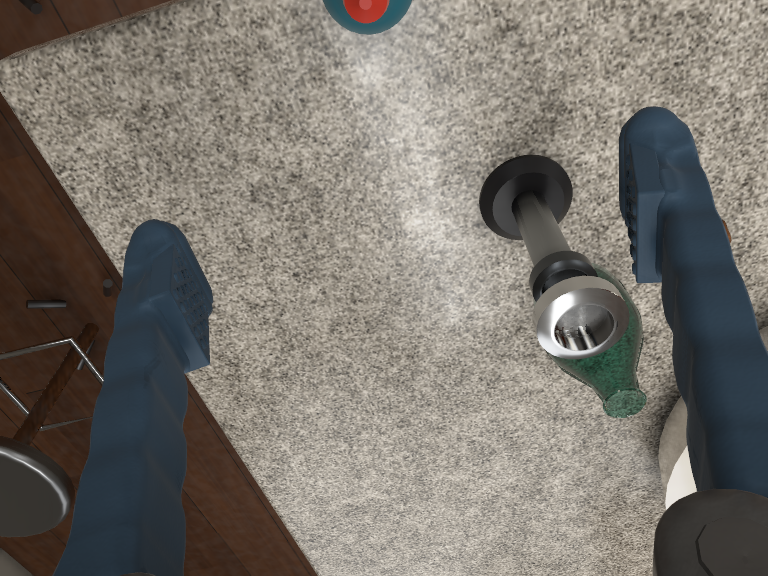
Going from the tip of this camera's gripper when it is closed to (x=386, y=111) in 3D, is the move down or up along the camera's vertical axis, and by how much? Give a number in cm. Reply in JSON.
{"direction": "up", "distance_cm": 15.4}

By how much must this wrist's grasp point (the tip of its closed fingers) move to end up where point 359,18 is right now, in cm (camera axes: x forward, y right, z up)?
(21.2, -2.0, 15.5)

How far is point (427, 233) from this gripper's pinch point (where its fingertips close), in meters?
0.50

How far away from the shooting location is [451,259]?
689 millimetres

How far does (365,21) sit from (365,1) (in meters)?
0.02

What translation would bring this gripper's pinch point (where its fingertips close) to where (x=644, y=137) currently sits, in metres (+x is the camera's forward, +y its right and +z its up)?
(-0.029, 0.060, 0.015)

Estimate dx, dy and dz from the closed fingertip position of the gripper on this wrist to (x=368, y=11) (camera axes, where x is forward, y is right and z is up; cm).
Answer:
(20.4, -1.4, 15.6)

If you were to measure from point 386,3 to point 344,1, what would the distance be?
2.7 centimetres

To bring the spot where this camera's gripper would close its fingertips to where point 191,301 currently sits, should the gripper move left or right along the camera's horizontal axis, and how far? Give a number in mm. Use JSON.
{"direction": "left", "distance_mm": 56}

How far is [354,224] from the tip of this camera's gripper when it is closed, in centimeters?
48.9

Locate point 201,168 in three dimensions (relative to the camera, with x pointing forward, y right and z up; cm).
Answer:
(62.0, -19.2, 12.6)

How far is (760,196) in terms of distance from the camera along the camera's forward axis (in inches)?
25.42

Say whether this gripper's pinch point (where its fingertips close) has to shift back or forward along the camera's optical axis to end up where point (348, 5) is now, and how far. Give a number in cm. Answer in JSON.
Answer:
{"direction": "forward", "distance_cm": 20.8}

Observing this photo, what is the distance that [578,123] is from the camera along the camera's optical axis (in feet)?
1.96

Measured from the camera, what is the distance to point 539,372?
2.606ft

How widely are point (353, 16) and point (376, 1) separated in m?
0.02

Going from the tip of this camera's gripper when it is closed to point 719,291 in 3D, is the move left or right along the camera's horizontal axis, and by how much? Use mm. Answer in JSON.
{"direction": "right", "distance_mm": 53}

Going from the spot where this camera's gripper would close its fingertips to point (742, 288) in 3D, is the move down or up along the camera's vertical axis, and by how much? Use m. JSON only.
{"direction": "down", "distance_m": 0.022}

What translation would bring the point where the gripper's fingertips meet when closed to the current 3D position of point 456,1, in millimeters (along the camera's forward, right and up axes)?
(355, 61, 235)

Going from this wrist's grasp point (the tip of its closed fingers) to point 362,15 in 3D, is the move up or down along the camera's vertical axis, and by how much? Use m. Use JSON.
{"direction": "up", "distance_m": 0.155}
